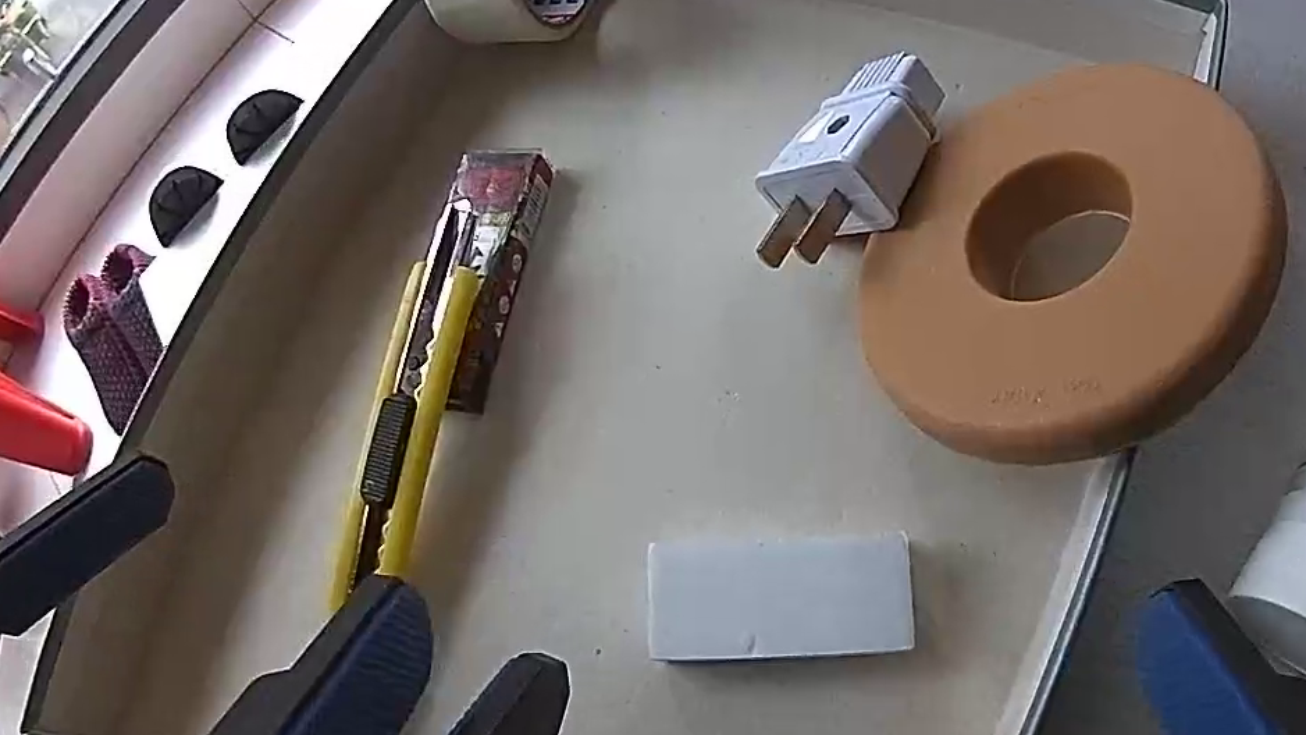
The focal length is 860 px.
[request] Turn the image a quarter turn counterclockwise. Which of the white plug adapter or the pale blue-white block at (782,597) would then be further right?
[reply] the pale blue-white block
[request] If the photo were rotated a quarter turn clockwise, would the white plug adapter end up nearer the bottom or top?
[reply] bottom
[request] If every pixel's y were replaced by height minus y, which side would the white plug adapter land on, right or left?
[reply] right
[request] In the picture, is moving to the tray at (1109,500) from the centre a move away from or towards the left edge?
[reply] away from
